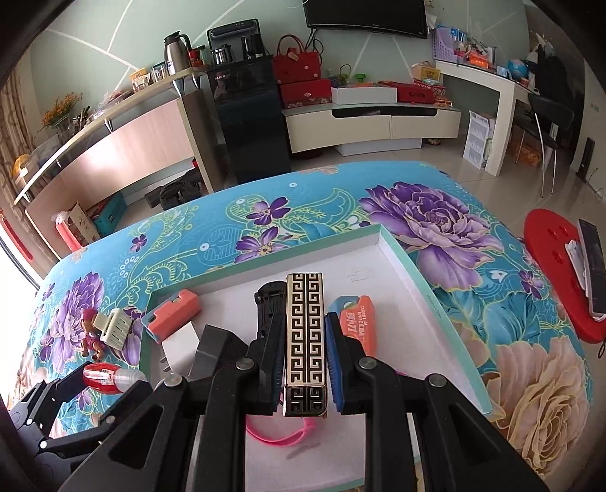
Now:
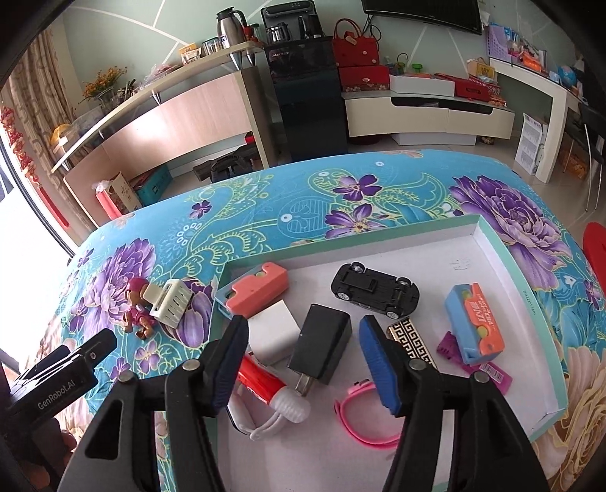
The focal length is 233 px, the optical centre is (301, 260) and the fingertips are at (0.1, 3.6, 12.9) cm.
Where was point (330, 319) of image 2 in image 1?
[219, 336]
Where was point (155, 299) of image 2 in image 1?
[103, 327]
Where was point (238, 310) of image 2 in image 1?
[158, 332]
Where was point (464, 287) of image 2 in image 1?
[350, 299]
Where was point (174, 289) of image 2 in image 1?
[116, 317]
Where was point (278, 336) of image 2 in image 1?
[186, 352]
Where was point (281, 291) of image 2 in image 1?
[193, 314]
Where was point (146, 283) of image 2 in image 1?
[95, 313]
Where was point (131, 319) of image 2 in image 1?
[86, 345]
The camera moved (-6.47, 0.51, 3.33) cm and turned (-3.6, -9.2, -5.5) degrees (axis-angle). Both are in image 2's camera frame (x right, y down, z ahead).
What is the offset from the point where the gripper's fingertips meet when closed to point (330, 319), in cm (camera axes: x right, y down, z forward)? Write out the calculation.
In image 1: (219, 336)
Lens distortion: too large to triangulate
Depth ≈ 15.7 cm
Right of the camera = (x - centre x) · depth / focal length = (330 - 301) · 15.7 / 233 = 2.0 cm
Down from the camera = (y - centre y) · depth / focal length = (319 - 260) · 15.7 / 233 = 4.0 cm
Offset = (right, down, depth) - fingertips = (2.0, 4.0, 15.7) - (0.1, 3.6, 12.9) = (1.9, 0.4, 2.8) cm
Between the fingers? no
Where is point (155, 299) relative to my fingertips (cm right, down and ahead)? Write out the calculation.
In image 1: (103, 327)
Lens distortion: too large to triangulate
Depth ≈ 23.1 cm
Right of the camera ≈ -17.2 cm
Down from the camera ≈ 4.6 cm
Offset = (right, down, depth) - fingertips = (-17.2, 4.6, 23.1) - (0.1, 3.6, 12.9) = (-17.3, 1.0, 10.2) cm
Between the fingers? no
